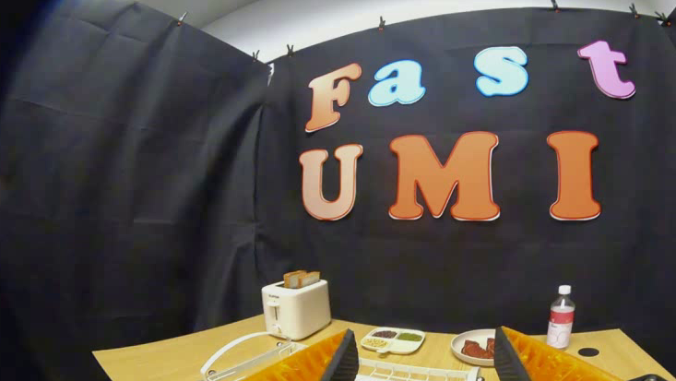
The distance from the camera to the wooden table seen at column 636, row 359 is 0.284 meters.
Point column 273, row 267 lies at roughly 1.199 meters from the camera.
The distance between the camera and the divided snack dish seen at column 395, row 340 comes out to 0.667 meters.
In this image, the depth of point column 350, row 285 is roughly 0.984 meters.
